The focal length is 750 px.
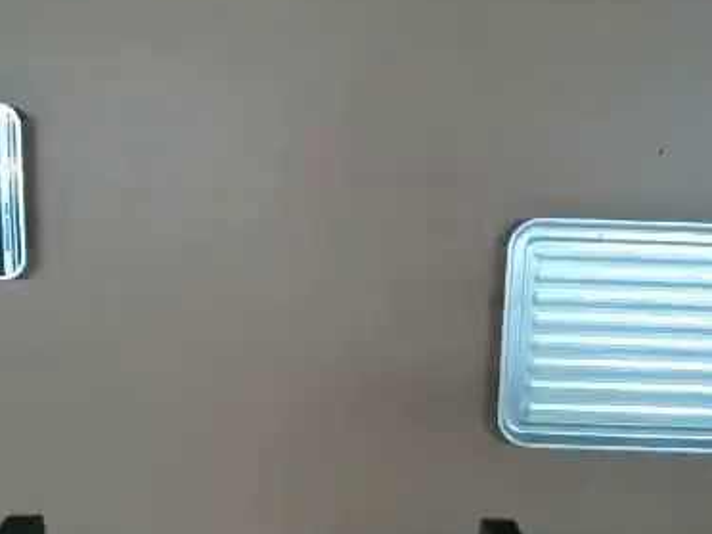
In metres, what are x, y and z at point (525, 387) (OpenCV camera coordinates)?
(0.146, 0.105, 0.654)

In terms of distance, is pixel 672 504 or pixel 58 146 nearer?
pixel 58 146

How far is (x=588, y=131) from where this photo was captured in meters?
0.64

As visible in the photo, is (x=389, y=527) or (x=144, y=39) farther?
(x=389, y=527)

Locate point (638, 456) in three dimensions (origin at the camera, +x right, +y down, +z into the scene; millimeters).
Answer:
(249, 169, 668)

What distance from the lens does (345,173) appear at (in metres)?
0.64

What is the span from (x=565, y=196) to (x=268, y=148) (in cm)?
25.5

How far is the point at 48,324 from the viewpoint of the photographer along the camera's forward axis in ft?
2.08

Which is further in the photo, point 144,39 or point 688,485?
point 688,485

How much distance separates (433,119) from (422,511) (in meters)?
0.34

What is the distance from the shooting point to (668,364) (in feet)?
2.17

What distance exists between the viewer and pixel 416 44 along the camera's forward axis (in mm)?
629

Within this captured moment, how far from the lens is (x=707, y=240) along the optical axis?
0.65m

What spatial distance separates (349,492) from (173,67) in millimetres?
400

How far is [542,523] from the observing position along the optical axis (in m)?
0.67

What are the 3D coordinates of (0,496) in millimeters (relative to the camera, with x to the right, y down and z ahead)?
(-321, 208, 643)

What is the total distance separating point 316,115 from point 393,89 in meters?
0.07

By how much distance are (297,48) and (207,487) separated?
39.0cm

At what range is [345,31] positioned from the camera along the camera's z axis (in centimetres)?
62.5

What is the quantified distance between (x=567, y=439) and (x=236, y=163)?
14.65 inches

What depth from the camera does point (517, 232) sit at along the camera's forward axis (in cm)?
63.5
